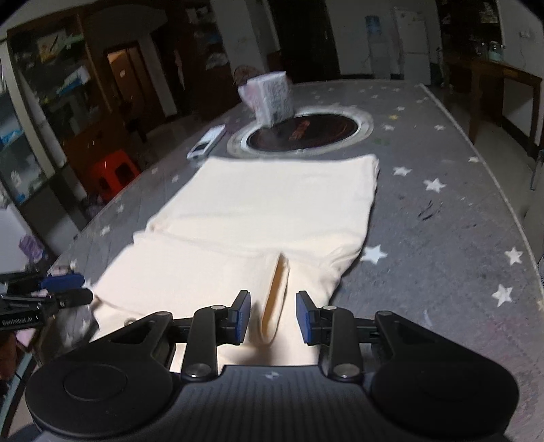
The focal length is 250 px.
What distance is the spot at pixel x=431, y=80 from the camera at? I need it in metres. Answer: 3.052 m
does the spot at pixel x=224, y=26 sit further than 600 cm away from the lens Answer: No
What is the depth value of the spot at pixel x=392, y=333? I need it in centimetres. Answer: 6.9 cm
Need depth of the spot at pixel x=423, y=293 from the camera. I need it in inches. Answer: 6.8 in
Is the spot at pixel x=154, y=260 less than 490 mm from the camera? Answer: Yes
